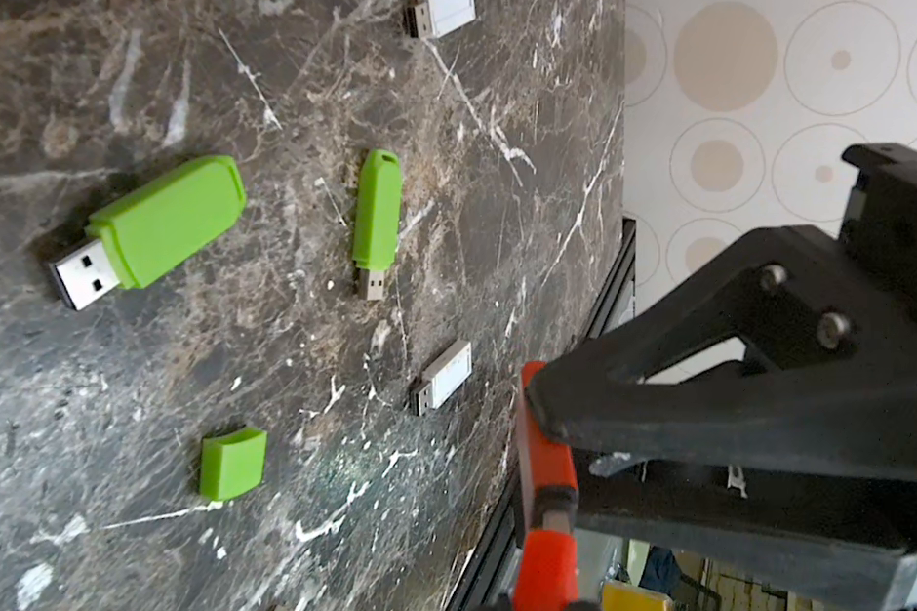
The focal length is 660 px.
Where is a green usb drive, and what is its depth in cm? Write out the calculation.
Location: (159, 225)
Edge pixels: (58, 282), (242, 184)
Span in pixels = sqrt((242 - 58)^2 + (282 - 184)^2) = 208 px
Physical span ≈ 5.2 cm
Depth = focal length * physical span / span in pixels = 660 * 5.2 / 208 = 16.5 cm
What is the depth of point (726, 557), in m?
0.14
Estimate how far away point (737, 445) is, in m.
0.12
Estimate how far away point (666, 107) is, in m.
0.73
